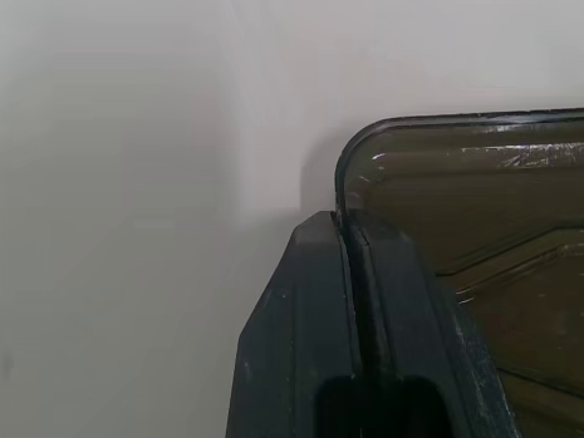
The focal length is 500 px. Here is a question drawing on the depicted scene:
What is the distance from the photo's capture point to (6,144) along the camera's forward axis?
112mm

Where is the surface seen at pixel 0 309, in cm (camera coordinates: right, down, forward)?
(-5.9, 1.8, 10.1)

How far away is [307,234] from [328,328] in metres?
0.021

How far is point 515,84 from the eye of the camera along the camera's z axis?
116mm

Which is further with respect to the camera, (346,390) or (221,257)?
(221,257)

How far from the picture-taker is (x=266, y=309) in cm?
6.6

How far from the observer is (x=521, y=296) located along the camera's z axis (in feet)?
0.328

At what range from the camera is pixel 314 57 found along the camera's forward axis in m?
0.119

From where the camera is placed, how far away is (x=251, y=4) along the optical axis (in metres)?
0.123

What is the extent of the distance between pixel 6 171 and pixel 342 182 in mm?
75

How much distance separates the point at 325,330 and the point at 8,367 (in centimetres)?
7.1

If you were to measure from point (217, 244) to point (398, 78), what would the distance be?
0.190ft

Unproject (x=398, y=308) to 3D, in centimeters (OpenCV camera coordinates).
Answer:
(1.4, 1.2, 6.6)

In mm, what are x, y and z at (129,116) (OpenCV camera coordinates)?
(-38, -24, 115)

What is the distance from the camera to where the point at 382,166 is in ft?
0.342

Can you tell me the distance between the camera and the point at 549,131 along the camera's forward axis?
0.346 ft

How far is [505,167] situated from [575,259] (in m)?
0.024

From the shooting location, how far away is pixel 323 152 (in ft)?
0.369

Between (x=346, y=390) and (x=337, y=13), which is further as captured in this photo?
(x=337, y=13)

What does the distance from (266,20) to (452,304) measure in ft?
0.286
